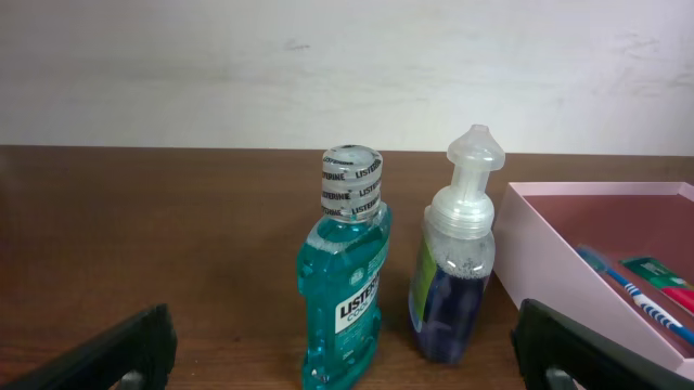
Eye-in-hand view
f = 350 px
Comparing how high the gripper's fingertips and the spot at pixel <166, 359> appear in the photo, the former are higher.
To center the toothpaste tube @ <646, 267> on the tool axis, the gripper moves 320 mm right and 160 mm down.
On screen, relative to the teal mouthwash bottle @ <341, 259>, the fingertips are lower.
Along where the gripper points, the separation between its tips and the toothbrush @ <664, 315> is 164 mm.
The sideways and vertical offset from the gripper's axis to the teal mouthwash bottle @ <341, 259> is 3 mm left and 37 mm down.
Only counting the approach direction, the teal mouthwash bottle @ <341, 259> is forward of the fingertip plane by 77 mm.
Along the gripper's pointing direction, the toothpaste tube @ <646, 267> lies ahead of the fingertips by 231 mm.
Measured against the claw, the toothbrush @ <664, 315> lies right.
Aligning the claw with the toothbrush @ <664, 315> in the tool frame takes 284 mm right and 163 mm down.
